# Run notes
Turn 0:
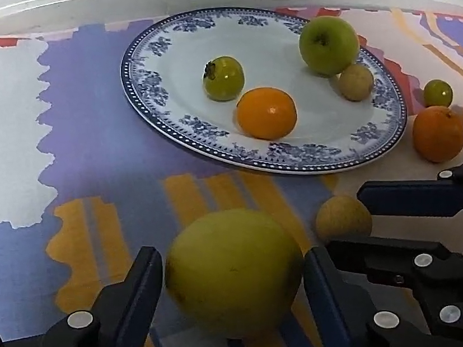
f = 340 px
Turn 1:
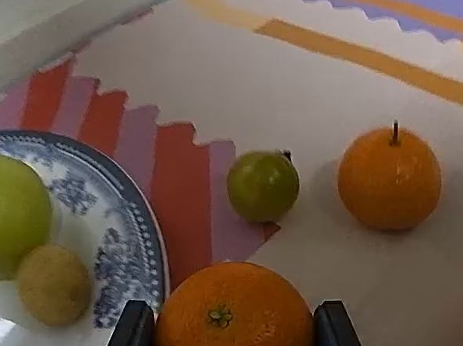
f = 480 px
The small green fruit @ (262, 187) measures 2.8 centimetres across.
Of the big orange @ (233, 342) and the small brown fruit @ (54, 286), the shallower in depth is the big orange.
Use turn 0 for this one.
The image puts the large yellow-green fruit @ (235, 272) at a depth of 10.2 centimetres.
